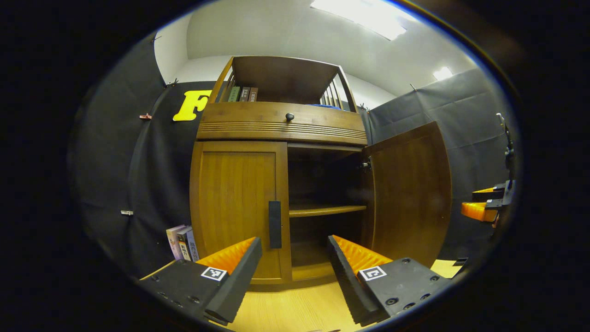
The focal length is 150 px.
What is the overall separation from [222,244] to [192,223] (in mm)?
111

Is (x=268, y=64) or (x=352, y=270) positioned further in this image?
(x=268, y=64)

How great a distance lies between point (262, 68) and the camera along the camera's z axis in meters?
0.645

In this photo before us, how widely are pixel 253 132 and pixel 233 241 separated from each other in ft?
1.186

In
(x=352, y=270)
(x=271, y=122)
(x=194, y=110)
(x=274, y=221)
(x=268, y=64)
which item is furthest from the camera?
(x=194, y=110)

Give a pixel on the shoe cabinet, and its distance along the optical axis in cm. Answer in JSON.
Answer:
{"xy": [281, 184], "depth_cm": 40.0}

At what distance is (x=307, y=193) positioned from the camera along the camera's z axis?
0.868m

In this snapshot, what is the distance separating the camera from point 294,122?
43.7 cm

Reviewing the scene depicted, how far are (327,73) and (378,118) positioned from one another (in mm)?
877

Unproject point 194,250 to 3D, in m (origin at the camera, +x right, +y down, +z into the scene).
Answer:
(-0.395, 0.374, 0.396)

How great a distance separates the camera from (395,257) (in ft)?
0.891

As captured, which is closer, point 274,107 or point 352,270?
point 352,270

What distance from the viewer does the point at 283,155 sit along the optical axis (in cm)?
41.4

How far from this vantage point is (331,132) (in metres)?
0.451

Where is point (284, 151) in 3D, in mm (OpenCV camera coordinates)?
(-26, -54, 417)

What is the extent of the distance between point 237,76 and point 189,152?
1.976 ft

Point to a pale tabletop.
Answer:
(299, 309)

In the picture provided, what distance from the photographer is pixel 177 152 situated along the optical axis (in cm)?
69.9

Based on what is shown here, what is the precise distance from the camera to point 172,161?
0.676 meters
